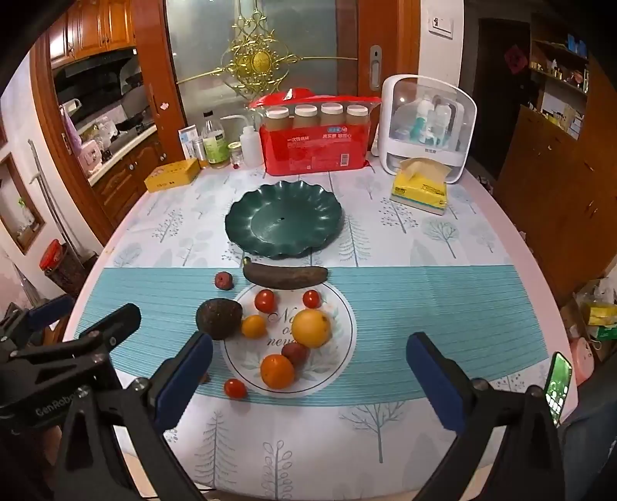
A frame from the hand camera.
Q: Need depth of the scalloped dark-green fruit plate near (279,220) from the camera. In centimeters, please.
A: Relative to the camera, the scalloped dark-green fruit plate near (279,220) sits at a depth of 48.4 centimeters.
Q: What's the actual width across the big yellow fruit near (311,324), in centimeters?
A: The breadth of the big yellow fruit near (311,324) is about 5.1 centimeters.
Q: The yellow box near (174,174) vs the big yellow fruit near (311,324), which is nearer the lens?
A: Of the yellow box near (174,174) and the big yellow fruit near (311,324), the one in front from the camera's view is the big yellow fruit.
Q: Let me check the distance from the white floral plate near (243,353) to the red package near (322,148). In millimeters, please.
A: The red package near (322,148) lies at a distance from the white floral plate near (243,353) of about 508 millimeters.
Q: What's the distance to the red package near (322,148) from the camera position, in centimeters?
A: The camera is separated from the red package near (322,148) by 55.4 centimeters.
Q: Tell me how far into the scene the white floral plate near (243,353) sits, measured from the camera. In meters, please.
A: The range from the camera to the white floral plate near (243,353) is 0.313 meters.
